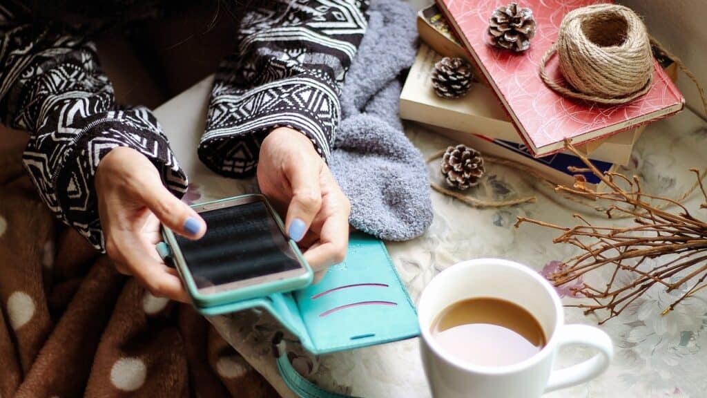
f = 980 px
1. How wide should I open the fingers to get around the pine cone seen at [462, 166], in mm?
36 millimeters
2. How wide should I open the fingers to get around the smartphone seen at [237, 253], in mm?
86 millimeters
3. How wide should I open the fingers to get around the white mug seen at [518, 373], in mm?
85 millimeters
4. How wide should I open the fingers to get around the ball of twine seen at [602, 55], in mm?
81 millimeters
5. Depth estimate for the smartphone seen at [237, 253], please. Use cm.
66.0 centimeters
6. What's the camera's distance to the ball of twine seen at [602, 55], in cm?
72.6 centimeters
